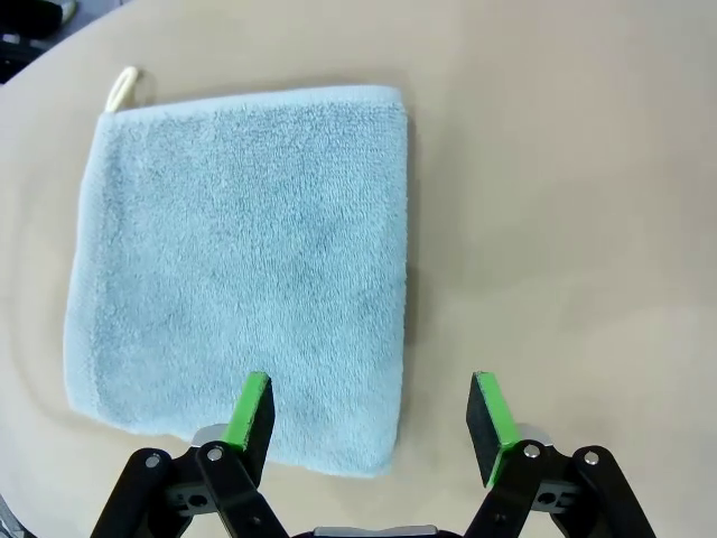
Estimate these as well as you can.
lens-to-pixel column 22, row 368 distance: 0.284 m
pixel column 306, row 53 z distance from camera: 0.168 m
Euclidean distance pixel column 413, row 211 to pixel column 475, row 396: 0.085 m
pixel column 413, row 211 z distance from camera: 0.174 m
Euclidean pixel column 22, row 368–pixel column 133, row 239: 0.242 m
